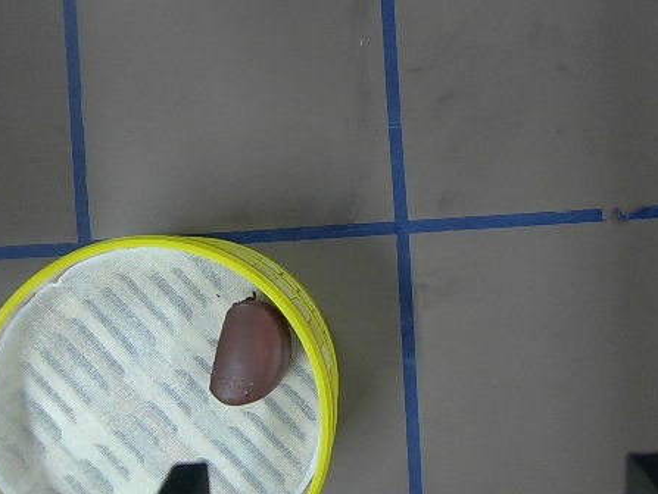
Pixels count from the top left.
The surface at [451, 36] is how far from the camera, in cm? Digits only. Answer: 50.5
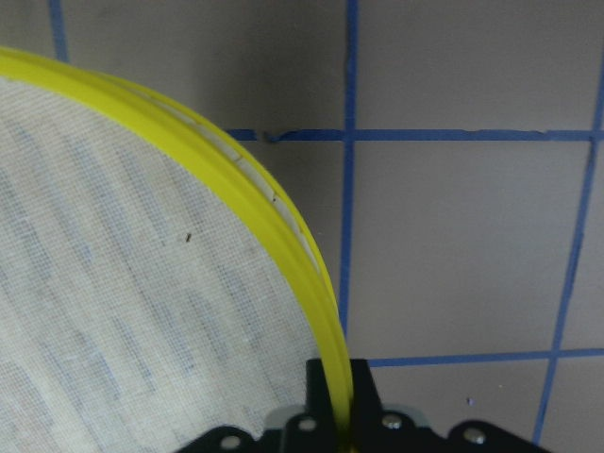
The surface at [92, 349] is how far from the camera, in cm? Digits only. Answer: 15.5
